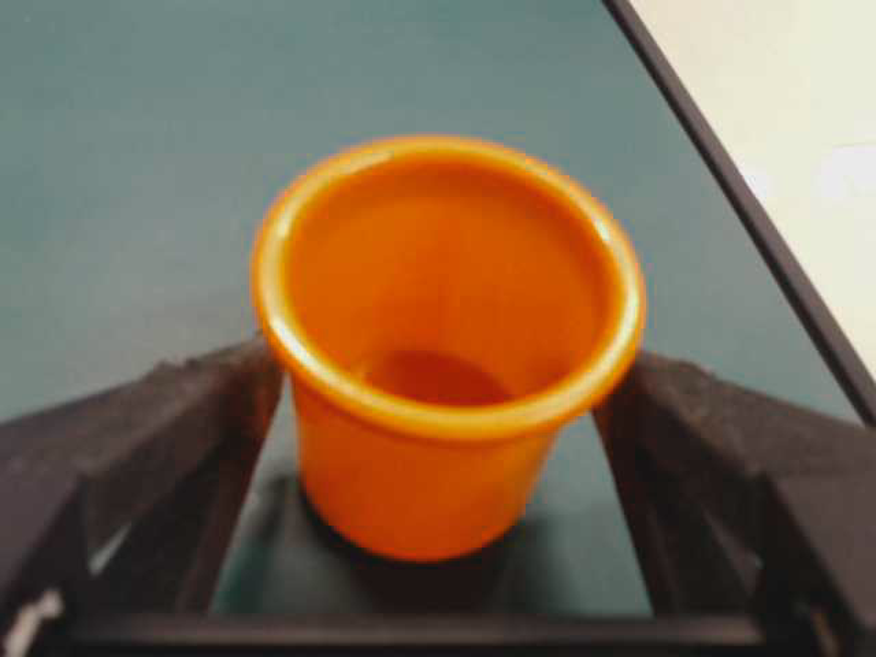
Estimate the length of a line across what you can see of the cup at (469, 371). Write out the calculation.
True size ≈ 7.4 cm
Edge pixels: (409, 139), (510, 526)
Size in pixels = √((510 − 409)² + (526 − 139)²) = 400 px
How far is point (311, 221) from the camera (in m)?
0.140
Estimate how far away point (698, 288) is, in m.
0.218
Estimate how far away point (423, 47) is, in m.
0.268
